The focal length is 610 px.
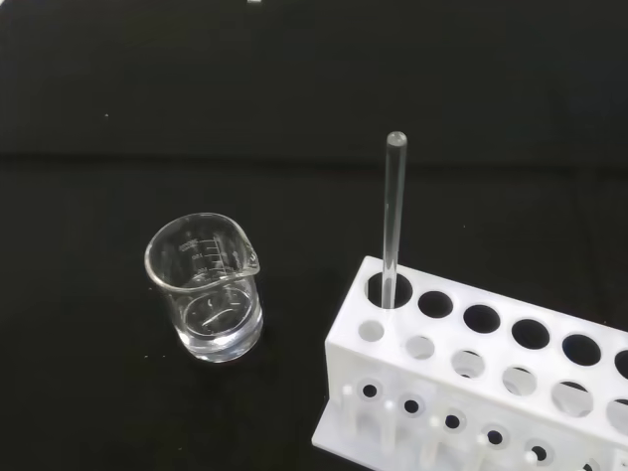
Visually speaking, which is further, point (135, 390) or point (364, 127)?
point (364, 127)

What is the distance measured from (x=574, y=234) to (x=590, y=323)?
0.576 ft

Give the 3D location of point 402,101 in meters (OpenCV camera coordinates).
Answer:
(0.094, -0.141, 0.640)

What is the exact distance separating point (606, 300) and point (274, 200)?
28.8cm

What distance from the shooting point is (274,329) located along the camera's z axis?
47.0 cm

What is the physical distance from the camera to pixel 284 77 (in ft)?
2.233

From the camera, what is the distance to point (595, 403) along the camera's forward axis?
324 mm

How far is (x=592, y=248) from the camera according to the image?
1.648 feet

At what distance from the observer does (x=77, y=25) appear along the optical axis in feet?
2.548

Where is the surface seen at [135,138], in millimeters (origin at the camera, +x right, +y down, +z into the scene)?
(-183, -100, 627)

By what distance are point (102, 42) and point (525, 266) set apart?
56.2cm

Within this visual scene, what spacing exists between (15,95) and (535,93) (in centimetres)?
56.5

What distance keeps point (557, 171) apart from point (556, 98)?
108mm

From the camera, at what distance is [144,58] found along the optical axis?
0.720m

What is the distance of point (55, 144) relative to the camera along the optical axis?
2.059 feet

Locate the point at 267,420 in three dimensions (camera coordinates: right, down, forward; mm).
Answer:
(-32, 129, 423)

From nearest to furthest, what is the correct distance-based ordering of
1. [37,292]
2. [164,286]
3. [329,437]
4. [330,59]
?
[164,286]
[329,437]
[37,292]
[330,59]

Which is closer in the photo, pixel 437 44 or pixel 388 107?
pixel 388 107

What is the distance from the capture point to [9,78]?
0.709m

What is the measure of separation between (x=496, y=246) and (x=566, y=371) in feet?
0.602

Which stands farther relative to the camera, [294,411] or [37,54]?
[37,54]

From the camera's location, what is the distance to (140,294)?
1.637ft

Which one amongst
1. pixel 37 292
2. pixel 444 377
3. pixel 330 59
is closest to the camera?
pixel 444 377
